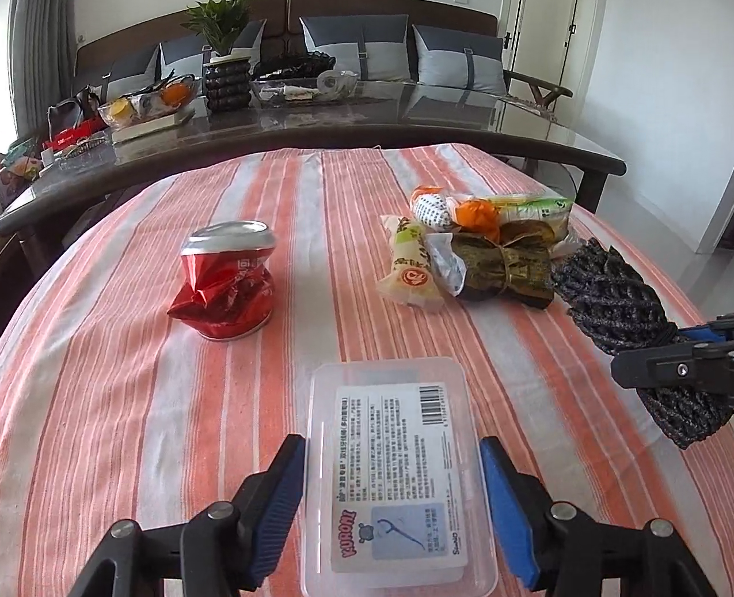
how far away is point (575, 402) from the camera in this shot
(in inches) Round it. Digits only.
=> 7
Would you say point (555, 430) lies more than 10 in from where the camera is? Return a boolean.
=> False
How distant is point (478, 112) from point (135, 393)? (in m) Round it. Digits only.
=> 0.84
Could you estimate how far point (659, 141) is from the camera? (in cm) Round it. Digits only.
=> 159
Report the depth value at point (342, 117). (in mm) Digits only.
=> 546
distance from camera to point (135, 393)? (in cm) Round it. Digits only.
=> 16
